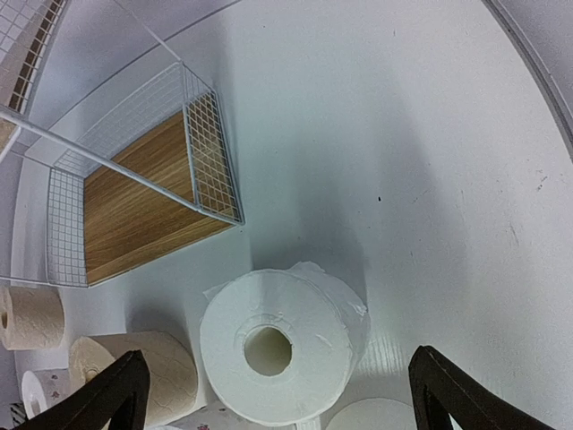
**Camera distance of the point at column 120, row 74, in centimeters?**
52.1cm

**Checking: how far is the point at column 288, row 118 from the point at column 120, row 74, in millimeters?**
418mm

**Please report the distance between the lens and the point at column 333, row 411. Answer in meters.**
0.253m

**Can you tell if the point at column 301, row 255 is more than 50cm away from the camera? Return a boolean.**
false

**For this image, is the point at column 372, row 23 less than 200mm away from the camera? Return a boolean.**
false

